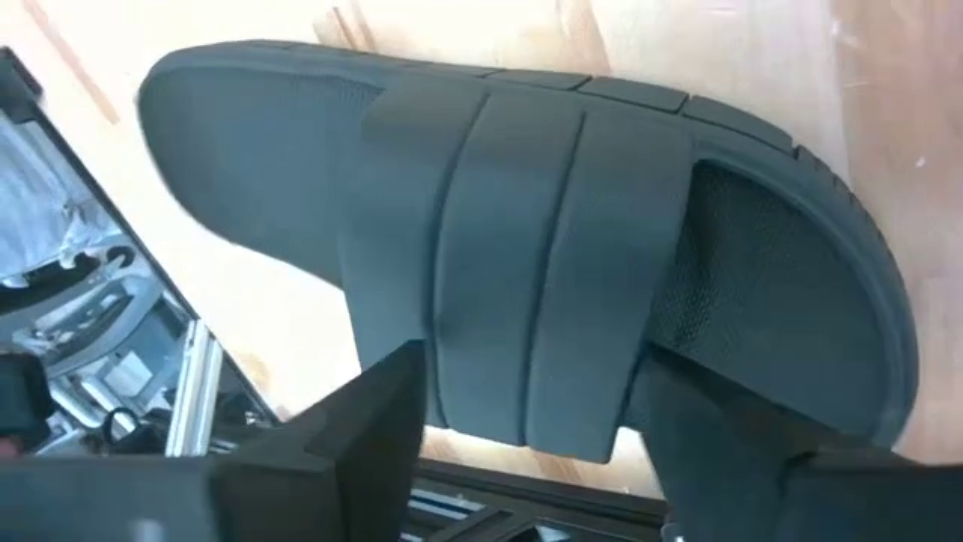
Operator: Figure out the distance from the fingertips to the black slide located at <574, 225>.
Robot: About 3.3 centimeters.
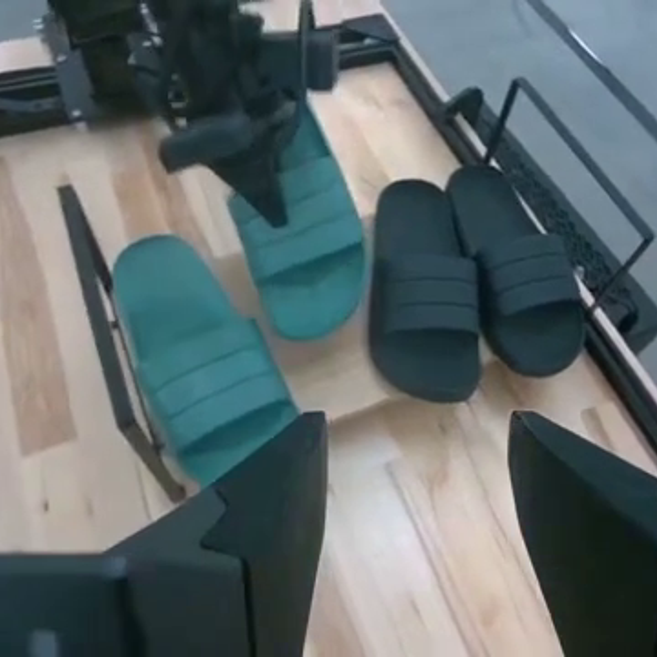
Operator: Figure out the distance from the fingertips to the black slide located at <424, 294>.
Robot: About 40.5 centimeters.
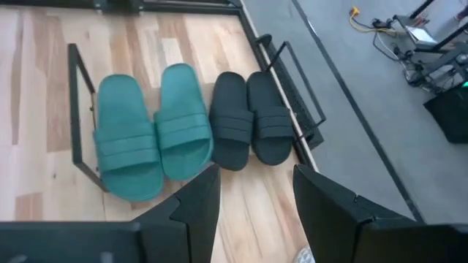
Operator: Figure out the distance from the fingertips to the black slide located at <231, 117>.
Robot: About 38.6 centimeters.
